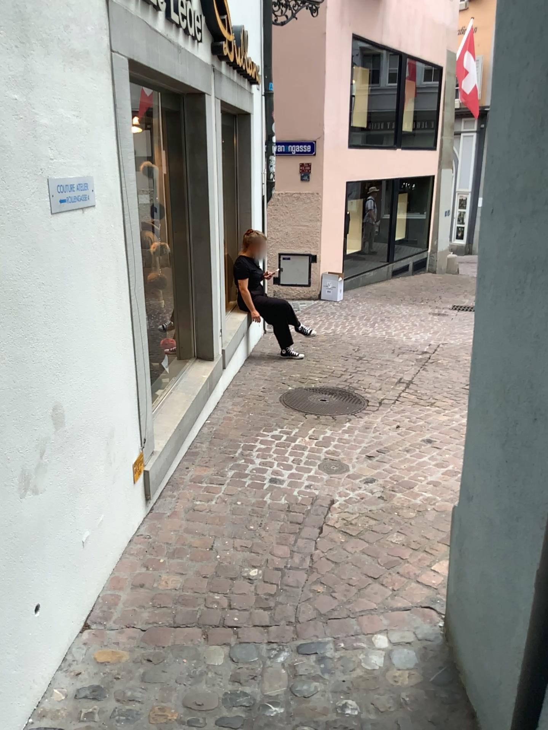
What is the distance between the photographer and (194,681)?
2.07 metres

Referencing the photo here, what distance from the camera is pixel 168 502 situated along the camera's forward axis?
328cm

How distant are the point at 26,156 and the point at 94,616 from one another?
5.62 feet

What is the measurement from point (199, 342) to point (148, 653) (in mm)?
2753

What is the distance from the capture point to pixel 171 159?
420cm

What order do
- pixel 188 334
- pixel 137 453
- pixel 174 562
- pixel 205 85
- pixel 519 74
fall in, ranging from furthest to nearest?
pixel 188 334, pixel 205 85, pixel 137 453, pixel 174 562, pixel 519 74

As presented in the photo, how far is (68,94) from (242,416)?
115 inches

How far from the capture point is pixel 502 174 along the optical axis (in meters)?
1.58

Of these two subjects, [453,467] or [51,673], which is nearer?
[51,673]

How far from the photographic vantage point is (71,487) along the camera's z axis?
2.18 meters

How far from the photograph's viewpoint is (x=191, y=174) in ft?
14.1

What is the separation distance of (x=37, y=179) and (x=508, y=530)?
1.70m

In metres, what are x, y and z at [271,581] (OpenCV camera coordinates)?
(-0.01, 0.97, 2.63)

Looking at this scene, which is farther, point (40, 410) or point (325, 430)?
point (325, 430)

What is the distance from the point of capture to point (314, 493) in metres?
3.42

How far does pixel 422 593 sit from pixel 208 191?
307 cm

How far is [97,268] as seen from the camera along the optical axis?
2416mm

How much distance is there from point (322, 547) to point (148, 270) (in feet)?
7.40

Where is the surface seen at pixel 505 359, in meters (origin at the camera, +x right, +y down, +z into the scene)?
(0.63, 0.01, 1.65)

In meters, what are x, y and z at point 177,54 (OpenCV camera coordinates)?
(-0.54, -1.69, 3.39)

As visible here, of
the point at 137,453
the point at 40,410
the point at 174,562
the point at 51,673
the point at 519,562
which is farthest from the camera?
the point at 137,453

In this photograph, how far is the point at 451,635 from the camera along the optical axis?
7.04 feet

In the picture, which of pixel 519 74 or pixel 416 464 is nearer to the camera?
pixel 519 74
